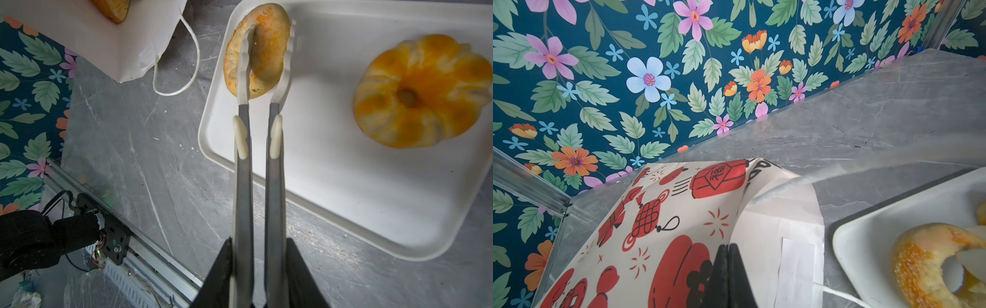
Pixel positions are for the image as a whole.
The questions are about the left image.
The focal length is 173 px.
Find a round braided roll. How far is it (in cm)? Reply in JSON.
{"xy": [421, 90], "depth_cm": 15.3}
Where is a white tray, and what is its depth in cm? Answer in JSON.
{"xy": [347, 186], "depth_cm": 19.5}
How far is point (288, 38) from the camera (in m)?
0.15
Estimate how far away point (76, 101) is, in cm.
45.4
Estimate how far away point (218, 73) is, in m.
0.26
